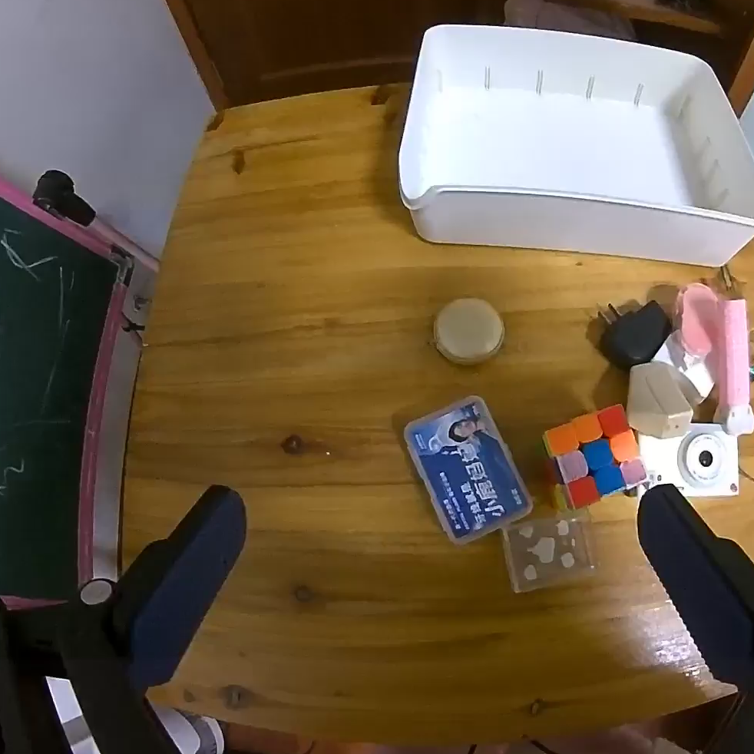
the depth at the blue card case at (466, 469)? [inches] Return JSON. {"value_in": 11.6}
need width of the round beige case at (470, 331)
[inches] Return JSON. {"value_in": 2.1}
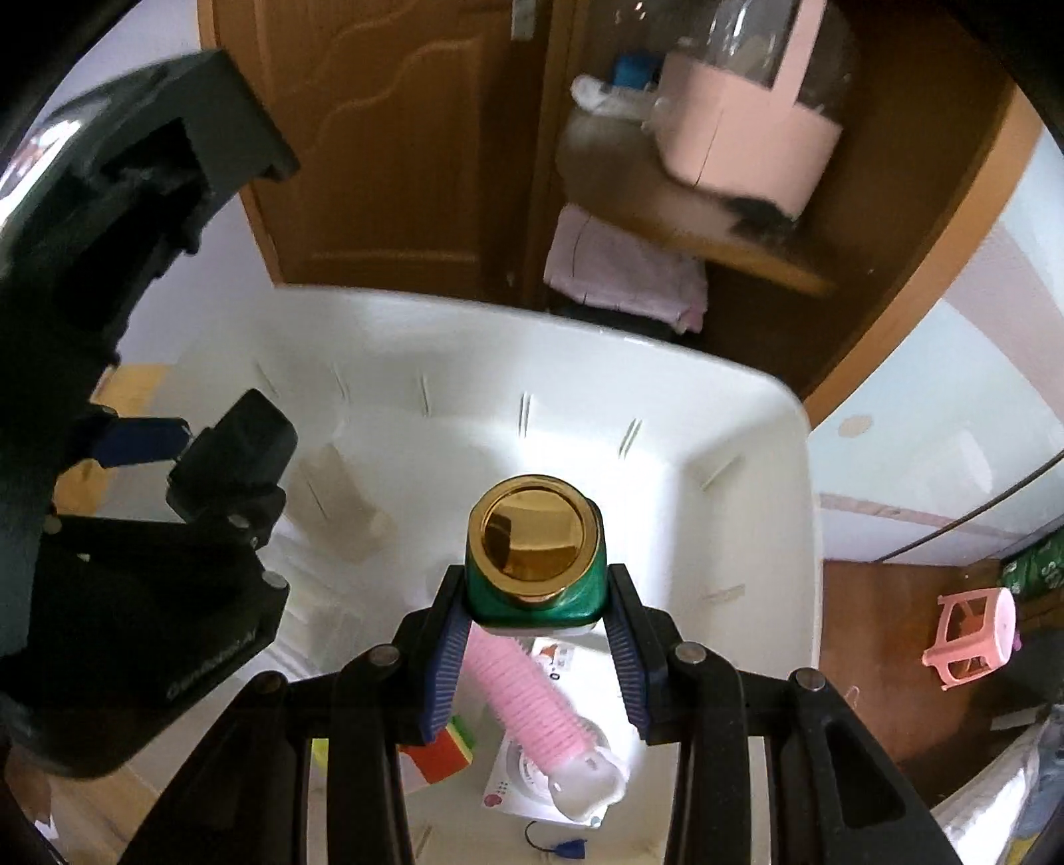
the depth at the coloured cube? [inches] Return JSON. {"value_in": 4.5}
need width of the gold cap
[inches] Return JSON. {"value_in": 1.1}
